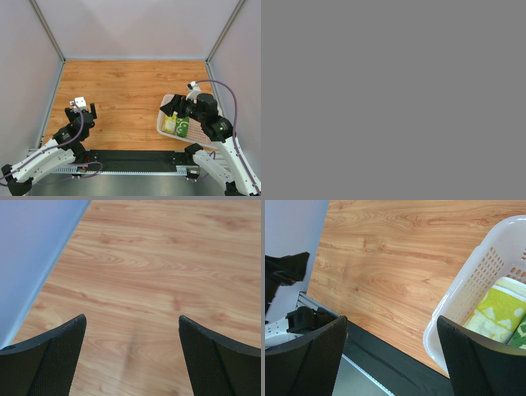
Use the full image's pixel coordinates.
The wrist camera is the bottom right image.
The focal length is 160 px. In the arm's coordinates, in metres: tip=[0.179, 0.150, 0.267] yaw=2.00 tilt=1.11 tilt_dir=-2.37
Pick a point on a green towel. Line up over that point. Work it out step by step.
Green towel: at (520, 338)
Where the gripper would land: (457, 319)
Error right in the picture: about 0.108 m
Error up in the picture: about -0.032 m
Picture right, in the arm's axes = (cos(yaw), sin(yaw)) = (cos(2.00), sin(2.00)) = (-0.416, 0.909)
Picture up, in the arm's axes = (-sin(yaw), cos(yaw)) = (-0.909, -0.416)
Move = error right * picture right + error up * picture up = 0.108 * (-0.416, 0.909) + (-0.032) * (-0.909, -0.416) = (-0.016, 0.111) m
New position = tip + move = (0.179, 0.150) + (-0.016, 0.111) = (0.163, 0.261) m
Distance to move = sqrt((-0.016)^2 + 0.111^2) = 0.112 m
Lined up already (within 0.02 m)? 0.112 >= 0.02, so no
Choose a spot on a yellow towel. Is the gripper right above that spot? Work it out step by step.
Yellow towel: at (499, 312)
Where the gripper would land: (457, 319)
Error right in the picture: about 0.084 m
Error up in the picture: about 0.010 m
Picture right, in the arm's axes = (cos(yaw), sin(yaw)) = (cos(2.00), sin(2.00)) = (-0.416, 0.909)
Picture up, in the arm's axes = (-sin(yaw), cos(yaw)) = (-0.909, -0.416)
Move = error right * picture right + error up * picture up = 0.084 * (-0.416, 0.909) + 0.010 * (-0.909, -0.416) = (-0.044, 0.072) m
New position = tip + move = (0.179, 0.150) + (-0.044, 0.072) = (0.135, 0.222) m
Distance to move = sqrt((-0.044)^2 + 0.072^2) = 0.084 m
Lined up (within 0.02 m)? 0.084 >= 0.02, so no
